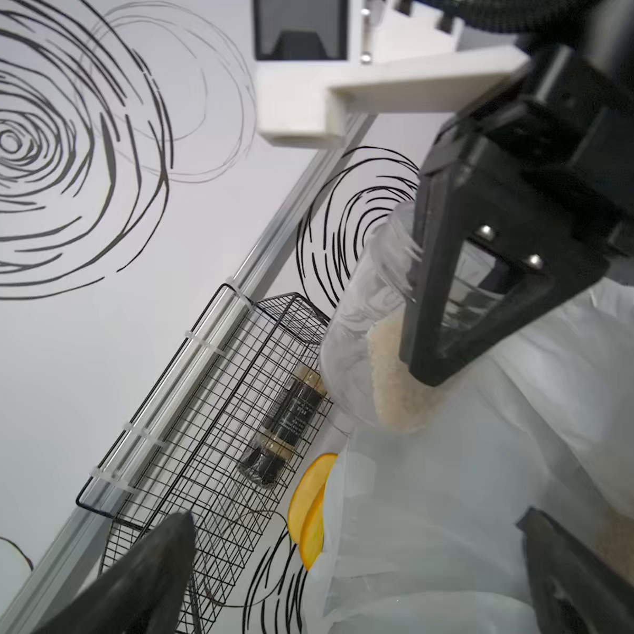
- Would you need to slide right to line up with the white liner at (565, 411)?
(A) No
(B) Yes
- (B)
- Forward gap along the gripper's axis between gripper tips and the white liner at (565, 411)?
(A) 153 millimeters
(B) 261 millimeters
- (A)
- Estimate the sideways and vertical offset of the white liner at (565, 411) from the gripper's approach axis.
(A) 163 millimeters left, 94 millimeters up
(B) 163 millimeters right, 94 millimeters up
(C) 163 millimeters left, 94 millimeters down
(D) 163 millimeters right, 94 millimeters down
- (D)
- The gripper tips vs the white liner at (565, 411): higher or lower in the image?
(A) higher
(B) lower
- (B)
